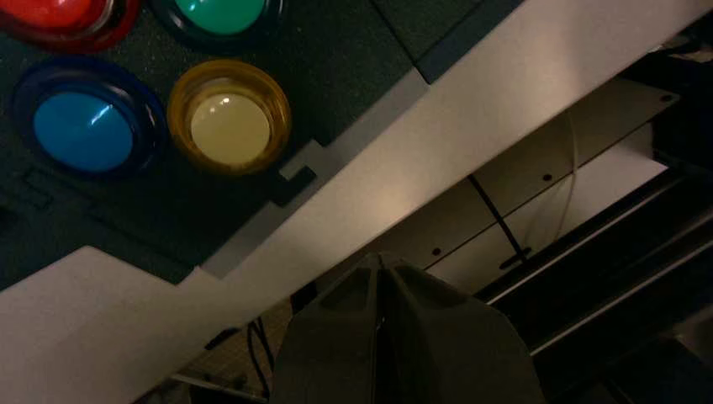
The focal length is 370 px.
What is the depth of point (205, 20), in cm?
7.9
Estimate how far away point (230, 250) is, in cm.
12.3
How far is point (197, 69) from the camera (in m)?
0.091
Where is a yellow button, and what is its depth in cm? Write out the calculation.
Location: (229, 122)
Edges: (192, 116), (268, 141)
Span in pixels = √((268 − 192)² + (141 − 116)²) = 80 px
Physical span ≈ 1.9 cm
Distance from the camera = focal length × physical span ÷ span in pixels = 370 × 1.9 ÷ 80 = 8.8 cm
